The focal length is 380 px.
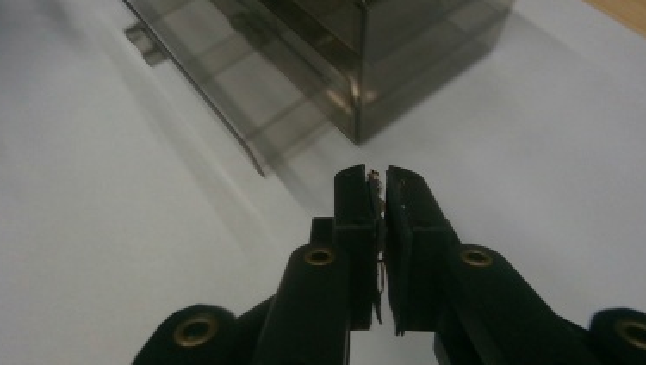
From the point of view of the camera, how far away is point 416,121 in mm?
247

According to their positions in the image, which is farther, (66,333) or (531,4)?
(531,4)

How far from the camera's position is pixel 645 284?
0.190 meters

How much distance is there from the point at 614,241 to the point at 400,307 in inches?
7.55

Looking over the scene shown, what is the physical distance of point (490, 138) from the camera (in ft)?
0.779

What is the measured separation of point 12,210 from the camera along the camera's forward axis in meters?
0.234

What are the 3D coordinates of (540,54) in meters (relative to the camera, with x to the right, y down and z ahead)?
(0.161, -0.095, 0.268)

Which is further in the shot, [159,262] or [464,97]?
[464,97]

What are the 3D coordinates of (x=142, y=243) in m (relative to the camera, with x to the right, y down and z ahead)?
(-0.104, 0.035, 0.219)

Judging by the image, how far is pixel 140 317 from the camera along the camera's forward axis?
200 mm

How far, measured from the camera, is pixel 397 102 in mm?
229

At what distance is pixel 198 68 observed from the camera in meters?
0.281

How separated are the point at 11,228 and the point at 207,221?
0.117m

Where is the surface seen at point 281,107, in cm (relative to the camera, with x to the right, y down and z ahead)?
(-2.8, -5.2, 25.8)

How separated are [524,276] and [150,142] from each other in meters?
0.242

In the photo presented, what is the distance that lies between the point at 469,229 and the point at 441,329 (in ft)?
0.486

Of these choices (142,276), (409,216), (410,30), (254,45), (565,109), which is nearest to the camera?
(409,216)

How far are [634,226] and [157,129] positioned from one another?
0.985ft

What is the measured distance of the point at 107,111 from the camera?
0.266 meters

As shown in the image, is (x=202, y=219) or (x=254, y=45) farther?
(x=254, y=45)

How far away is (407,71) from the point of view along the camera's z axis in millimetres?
211

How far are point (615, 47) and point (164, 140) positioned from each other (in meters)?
0.332

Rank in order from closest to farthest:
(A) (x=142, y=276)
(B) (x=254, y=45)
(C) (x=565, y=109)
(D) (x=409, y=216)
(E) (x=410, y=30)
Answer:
(D) (x=409, y=216), (E) (x=410, y=30), (A) (x=142, y=276), (C) (x=565, y=109), (B) (x=254, y=45)
